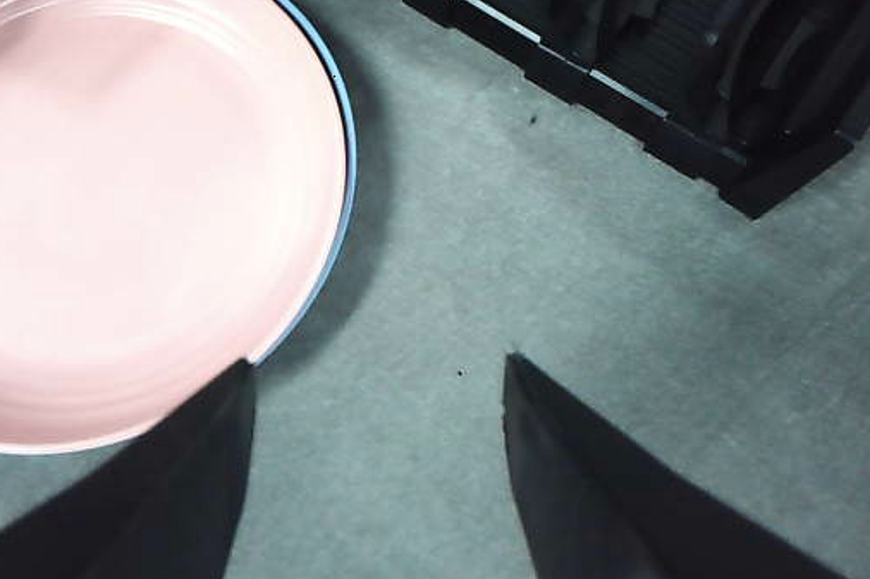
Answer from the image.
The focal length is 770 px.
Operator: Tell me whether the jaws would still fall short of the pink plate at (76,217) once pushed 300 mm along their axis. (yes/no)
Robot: no
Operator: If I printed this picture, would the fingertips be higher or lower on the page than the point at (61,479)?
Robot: In the picture, the fingertips appear higher than the point at (61,479).
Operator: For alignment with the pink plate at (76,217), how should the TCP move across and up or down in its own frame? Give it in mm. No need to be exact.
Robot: Go 122 mm left and 50 mm down.
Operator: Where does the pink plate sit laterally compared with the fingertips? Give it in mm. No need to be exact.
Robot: About 122 mm left.
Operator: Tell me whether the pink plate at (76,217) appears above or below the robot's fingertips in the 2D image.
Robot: The pink plate at (76,217) appears above the robot's fingertips in the 2D image.
